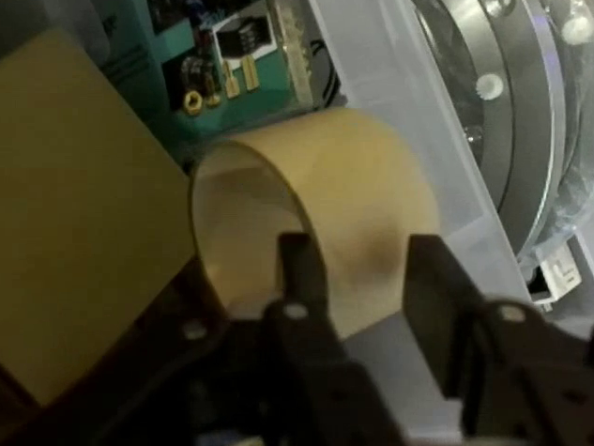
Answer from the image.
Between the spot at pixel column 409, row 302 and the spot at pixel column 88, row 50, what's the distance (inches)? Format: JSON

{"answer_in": 6.7}

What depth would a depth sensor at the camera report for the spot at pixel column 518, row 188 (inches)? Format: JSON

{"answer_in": 10.5}

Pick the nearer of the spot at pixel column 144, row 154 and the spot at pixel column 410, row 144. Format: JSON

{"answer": "spot at pixel column 410, row 144"}

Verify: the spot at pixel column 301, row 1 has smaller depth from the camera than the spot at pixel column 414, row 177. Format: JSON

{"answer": false}

